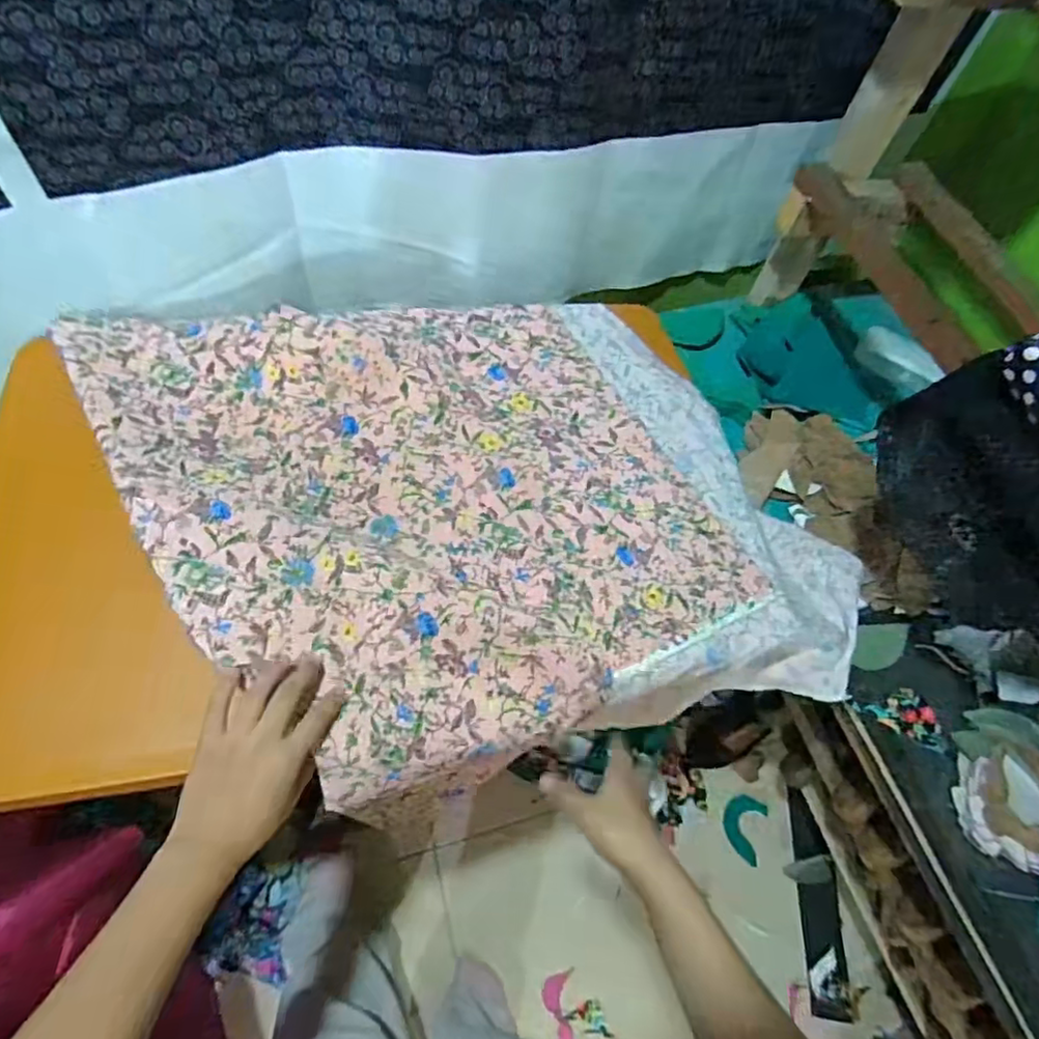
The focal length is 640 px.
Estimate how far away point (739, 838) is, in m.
1.219
